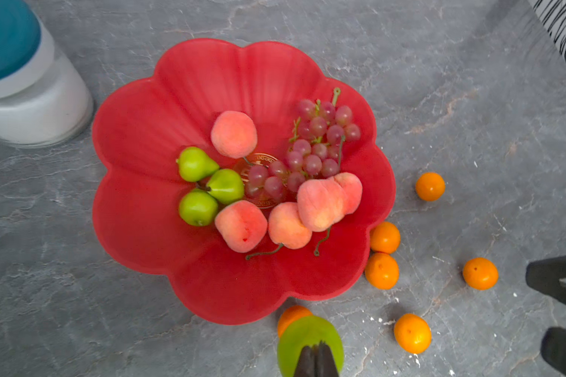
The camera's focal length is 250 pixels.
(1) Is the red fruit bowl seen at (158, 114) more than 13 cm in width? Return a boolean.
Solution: True
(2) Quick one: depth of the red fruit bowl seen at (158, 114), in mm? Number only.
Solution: 227
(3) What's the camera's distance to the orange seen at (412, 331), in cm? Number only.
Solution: 22.8
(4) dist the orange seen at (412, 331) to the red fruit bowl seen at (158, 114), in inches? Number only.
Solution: 11.6
